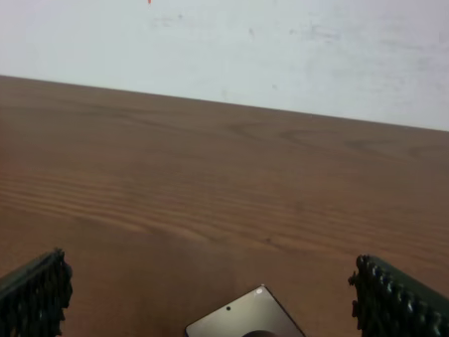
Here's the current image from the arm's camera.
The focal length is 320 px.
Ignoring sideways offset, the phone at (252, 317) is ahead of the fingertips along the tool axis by 0.096 meters.
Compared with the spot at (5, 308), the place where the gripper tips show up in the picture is higher.
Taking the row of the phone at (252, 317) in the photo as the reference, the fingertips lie above it.
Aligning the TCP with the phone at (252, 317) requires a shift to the right.
